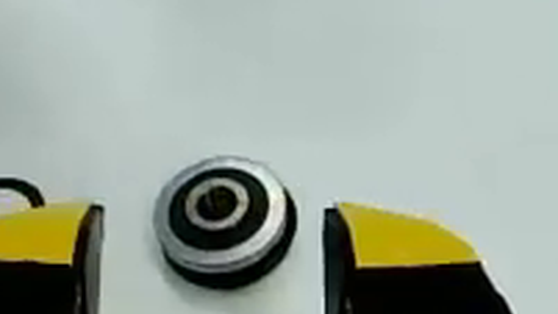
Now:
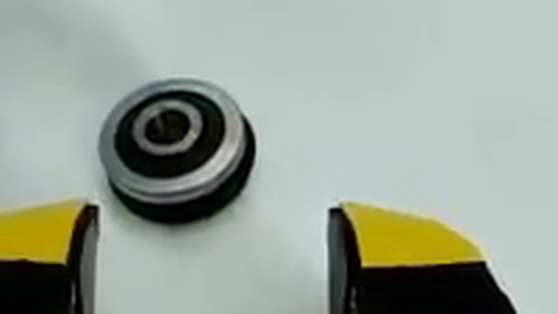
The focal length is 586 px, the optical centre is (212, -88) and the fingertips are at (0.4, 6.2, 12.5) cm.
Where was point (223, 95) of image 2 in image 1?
[265, 170]
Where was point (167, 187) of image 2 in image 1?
[216, 259]
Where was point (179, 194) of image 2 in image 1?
[227, 265]
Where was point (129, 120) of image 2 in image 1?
[181, 197]
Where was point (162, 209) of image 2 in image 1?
[211, 277]
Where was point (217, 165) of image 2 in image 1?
[262, 238]
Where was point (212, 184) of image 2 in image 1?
[257, 256]
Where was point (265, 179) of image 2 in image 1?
[301, 242]
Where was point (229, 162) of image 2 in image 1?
[272, 235]
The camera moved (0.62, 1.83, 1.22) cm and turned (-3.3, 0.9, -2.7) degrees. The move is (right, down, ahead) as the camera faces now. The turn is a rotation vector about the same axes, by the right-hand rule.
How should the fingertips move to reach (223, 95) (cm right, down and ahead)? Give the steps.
Match in image 1: (265, 170)
Lens distortion: too large to triangulate
Estimated depth ≈ 16.5 cm
Right of the camera = (x − centre x) × depth / focal length = (223 − 212) × 16.5 / 586 = 0.3 cm
Down from the camera = (y − centre y) × depth / focal length = (95 − (-88)) × 16.5 / 586 = 5.2 cm
From the fingertips = (right, down, depth) − fingertips = (0.3, 5.2, 16.5) − (0.4, 6.2, 12.5) = (-0.1, -1.0, 4.0) cm
Between the fingers? no
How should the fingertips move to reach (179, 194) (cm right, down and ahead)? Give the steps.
Match in image 1: (227, 265)
Lens distortion: too large to triangulate
Estimated depth ≈ 14.2 cm
Right of the camera ≈ -0.9 cm
Down from the camera ≈ 7.4 cm
From the fingertips = (right, down, depth) − fingertips = (-0.9, 7.4, 14.2) − (0.4, 6.2, 12.5) = (-1.3, 1.2, 1.7) cm
Between the fingers? no
